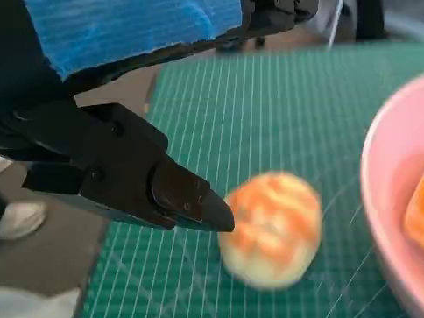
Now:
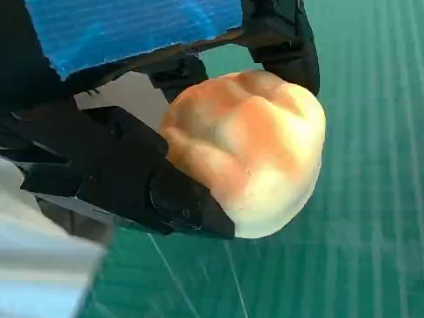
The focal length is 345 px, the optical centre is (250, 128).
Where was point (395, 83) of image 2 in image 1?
[304, 130]
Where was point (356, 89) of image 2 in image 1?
[276, 133]
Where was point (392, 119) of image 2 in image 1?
[303, 158]
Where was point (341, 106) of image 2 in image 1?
[267, 146]
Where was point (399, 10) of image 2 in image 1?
[304, 68]
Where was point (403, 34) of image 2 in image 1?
[307, 90]
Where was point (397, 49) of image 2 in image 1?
[304, 102]
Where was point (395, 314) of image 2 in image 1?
[311, 291]
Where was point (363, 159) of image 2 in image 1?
hidden
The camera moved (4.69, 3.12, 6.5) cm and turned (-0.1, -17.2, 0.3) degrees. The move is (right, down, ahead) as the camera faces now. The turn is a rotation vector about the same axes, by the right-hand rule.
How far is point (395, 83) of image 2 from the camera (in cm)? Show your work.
Match in image 1: (304, 130)
Lens distortion: small
Without the rotation = (304, 130) rotated by (0.1, 17.2, -0.3) degrees = (419, 129)
Parallax in y = 129 - 83 = 46 px
Pixels from centre = 129 - 128 = 1 px
Depth = (focal length × move down - pixels from centre × move ahead) / parallax = (345 × 3.12 - 1 × 6.5) / 46 = (1076.4 - 6.5) / 46 = 1069.9 / 46 = 23.3 cm
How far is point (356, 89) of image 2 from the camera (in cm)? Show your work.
Match in image 1: (276, 133)
Lens distortion: small
Without the rotation = (276, 133) rotated by (0.1, 17.2, -0.3) degrees = (386, 132)
Parallax in y = 132 - 89 = 43 px
Pixels from centre = 132 - 128 = 4 px
Depth = (focal length × move down - pixels from centre × move ahead) / parallax = (345 × 3.12 - 4 × 6.5) / 43 = (1076.4 - 26) / 43 = 1050.4 / 43 = 24.4 cm
